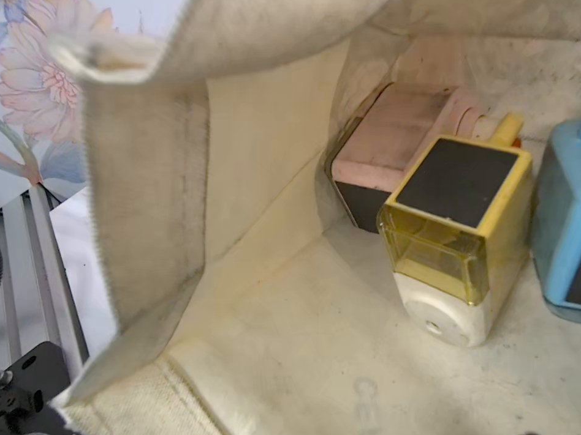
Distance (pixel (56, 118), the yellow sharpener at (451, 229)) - 470 mm
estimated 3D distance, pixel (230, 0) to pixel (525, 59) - 202 mm
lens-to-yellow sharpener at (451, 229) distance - 158 mm
